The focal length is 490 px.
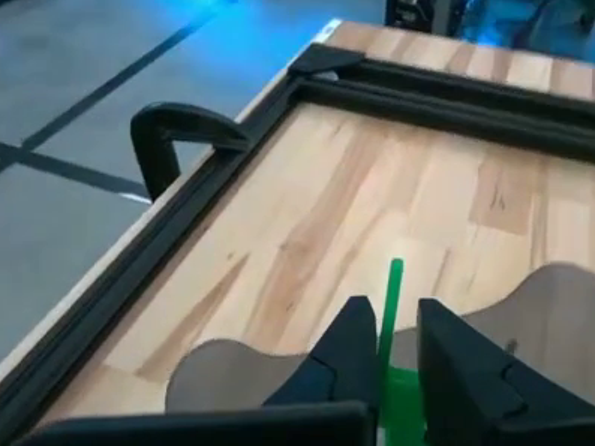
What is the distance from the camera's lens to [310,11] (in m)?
2.556

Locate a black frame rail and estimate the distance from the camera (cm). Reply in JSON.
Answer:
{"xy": [216, 186], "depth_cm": 36.0}

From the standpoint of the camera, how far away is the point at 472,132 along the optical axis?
0.397 meters

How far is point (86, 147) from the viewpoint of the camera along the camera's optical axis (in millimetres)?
1838

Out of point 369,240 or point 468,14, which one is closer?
point 369,240

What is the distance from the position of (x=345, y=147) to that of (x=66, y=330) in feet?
0.768

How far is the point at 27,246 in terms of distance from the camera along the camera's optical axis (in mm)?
1534

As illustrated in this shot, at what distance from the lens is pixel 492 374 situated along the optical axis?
6.6cm

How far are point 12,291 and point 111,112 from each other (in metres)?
0.828

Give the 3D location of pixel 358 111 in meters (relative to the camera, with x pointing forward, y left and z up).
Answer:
(0.426, -0.055, 0.098)

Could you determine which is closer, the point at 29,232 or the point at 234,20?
the point at 29,232

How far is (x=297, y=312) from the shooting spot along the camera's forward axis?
0.290 m

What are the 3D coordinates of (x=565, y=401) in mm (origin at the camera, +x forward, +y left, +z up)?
(57, -34, -23)

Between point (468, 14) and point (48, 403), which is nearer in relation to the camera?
point (48, 403)

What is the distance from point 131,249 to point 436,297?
191mm

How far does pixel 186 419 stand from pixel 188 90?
215.4 centimetres

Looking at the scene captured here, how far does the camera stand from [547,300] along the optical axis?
268 millimetres

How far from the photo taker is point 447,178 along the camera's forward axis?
0.365m

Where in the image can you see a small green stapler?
(406, 422)
